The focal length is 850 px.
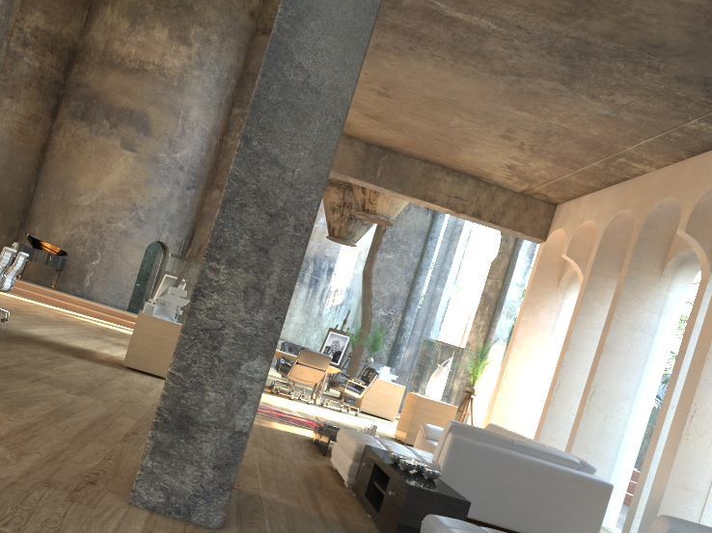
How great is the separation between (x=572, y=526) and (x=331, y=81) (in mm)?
4159

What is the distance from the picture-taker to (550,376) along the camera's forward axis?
91.7ft

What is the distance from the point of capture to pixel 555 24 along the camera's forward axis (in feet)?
22.4

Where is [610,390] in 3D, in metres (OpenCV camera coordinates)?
(2.74, 1.35, 9.22)

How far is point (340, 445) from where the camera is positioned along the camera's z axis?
22.6 feet

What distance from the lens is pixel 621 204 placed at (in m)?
10.1

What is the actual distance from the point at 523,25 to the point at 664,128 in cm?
209

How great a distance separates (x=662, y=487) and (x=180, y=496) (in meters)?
4.86

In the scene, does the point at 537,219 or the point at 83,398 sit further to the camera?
the point at 537,219

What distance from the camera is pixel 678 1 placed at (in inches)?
187

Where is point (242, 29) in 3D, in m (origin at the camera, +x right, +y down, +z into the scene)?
(-3.47, -7.15, 26.52)

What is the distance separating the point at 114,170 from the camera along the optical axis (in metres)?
24.5

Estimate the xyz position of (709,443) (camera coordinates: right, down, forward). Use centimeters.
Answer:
(298, 150, 721)

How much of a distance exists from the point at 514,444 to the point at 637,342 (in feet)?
10.9

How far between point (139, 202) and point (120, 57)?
4.19 m

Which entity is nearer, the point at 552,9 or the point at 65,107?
the point at 552,9

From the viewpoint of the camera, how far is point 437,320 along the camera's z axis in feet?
96.5

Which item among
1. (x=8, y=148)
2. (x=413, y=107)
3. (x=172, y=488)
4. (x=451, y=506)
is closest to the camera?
(x=172, y=488)

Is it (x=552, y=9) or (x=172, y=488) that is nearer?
(x=172, y=488)

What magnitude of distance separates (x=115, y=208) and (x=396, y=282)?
1009 cm

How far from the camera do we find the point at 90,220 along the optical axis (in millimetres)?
24349

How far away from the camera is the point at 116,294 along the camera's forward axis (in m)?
24.5

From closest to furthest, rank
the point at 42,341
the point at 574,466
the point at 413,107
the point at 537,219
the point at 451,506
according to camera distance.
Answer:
the point at 451,506 < the point at 574,466 < the point at 413,107 < the point at 42,341 < the point at 537,219
